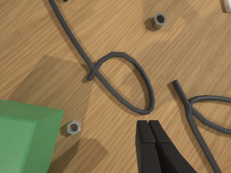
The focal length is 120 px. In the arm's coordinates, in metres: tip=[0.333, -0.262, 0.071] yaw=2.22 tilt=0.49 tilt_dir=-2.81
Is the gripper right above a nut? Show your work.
Nut: pixel (70, 130)
Going straight down, the gripper lands at: (132, 123)
Gap right in the picture ≈ -0.053 m
Gap up in the picture ≈ -0.004 m
Picture right, in the arm's axes = (cos(yaw), sin(yaw)) = (cos(2.22), sin(2.22)) = (-0.605, 0.797)
Picture up, in the arm's axes = (-sin(yaw), cos(yaw)) = (-0.797, -0.605)
Move = gap right × picture right + gap up × picture up = -0.053 × (-0.605, 0.797) + (-0.004) × (-0.797, -0.605) = (0.035, -0.040) m
New position = tip + move = (0.333, -0.262) + (0.035, -0.040) = (0.368, -0.302) m
Distance to move = √(0.035² + (-0.040)²) = 0.053 m
Lined up (within 0.02 m)? 0.053 ≥ 0.02, so no
